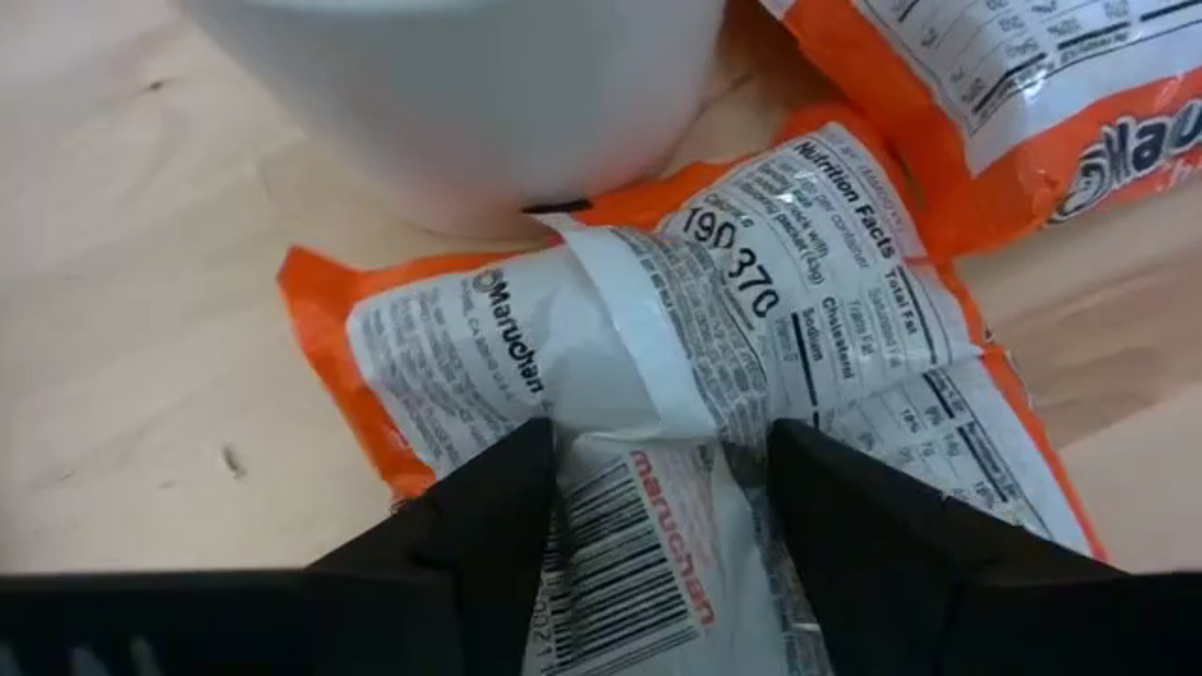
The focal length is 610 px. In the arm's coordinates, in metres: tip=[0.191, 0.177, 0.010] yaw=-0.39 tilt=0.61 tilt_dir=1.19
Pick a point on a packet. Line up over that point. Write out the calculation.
Packet: at (752, 338)
Going straight down, the gripper lands at: (662, 449)
Offset right in the image ≈ 0.014 m
Offset up in the image ≈ 0.016 m
Image right, in the arm's axes = (cos(yaw), sin(yaw)) = (cos(-0.39), sin(-0.39)) = (0.925, -0.380)
Image up, in the arm's axes = (-sin(yaw), cos(yaw)) = (0.380, 0.925)
Move = offset right · image right + offset up · image up = 0.014 · (0.925, -0.380) + 0.016 · (0.380, 0.925) = (0.019, 0.009) m
Goal = tip + move = (0.191, 0.177) + (0.019, 0.009) = (0.210, 0.186) m
Length of the move = √(0.019² + 0.009²) = 0.021 m
Lined up already (within 0.02 m)? 0.021 ≥ 0.02, so no
